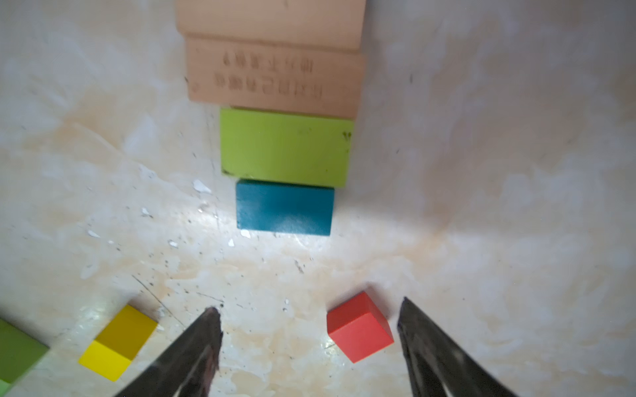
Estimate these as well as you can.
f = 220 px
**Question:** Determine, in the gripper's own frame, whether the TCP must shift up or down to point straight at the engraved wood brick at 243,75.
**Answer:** up

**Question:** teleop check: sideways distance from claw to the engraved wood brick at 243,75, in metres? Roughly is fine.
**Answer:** left: 0.03 metres

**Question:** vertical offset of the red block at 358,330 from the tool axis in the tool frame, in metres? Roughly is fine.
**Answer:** down: 0.04 metres

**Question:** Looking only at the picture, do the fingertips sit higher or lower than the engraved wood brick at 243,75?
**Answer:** lower

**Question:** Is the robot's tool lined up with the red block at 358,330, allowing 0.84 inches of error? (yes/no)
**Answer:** no

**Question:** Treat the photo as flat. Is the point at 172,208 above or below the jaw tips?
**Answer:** above

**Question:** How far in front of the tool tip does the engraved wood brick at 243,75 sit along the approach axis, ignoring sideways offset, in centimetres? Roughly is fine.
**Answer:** roughly 4 centimetres

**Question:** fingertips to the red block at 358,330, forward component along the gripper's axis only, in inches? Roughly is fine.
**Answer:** roughly 1 inch

